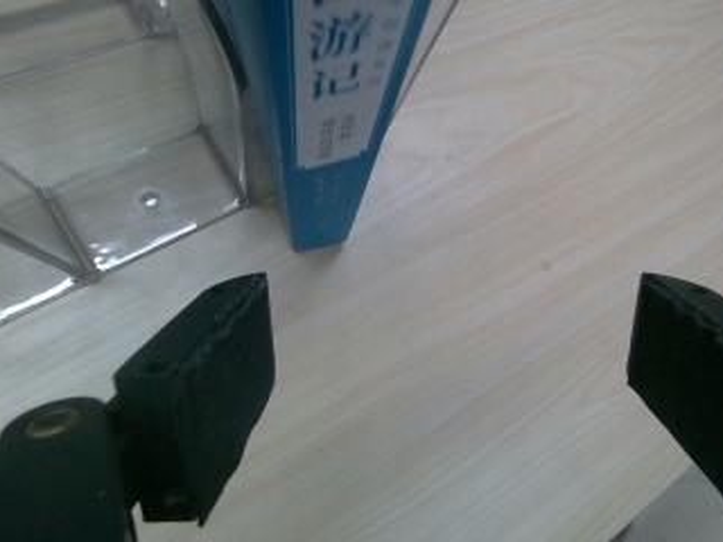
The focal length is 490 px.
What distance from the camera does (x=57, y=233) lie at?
23.2cm

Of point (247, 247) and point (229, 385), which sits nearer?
point (229, 385)

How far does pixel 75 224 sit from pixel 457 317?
0.190 metres

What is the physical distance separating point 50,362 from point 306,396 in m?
0.111

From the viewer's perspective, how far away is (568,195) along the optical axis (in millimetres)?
294

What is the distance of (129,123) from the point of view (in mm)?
247

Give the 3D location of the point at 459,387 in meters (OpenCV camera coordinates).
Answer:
(0.053, 0.062, 0.258)

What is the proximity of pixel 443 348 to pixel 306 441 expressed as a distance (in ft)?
0.276

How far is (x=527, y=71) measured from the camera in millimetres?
303

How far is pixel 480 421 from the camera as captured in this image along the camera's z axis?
25.7cm

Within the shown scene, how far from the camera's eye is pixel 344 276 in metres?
0.256

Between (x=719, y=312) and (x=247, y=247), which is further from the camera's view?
(x=247, y=247)

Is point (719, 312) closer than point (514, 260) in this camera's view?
Yes

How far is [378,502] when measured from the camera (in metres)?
0.240

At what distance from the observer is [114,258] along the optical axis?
23.5 cm

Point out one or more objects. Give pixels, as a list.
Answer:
- clear plastic file rack (62, 193)

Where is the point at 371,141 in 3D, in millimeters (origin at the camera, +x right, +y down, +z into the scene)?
(3, -41, 154)

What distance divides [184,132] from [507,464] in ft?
0.785
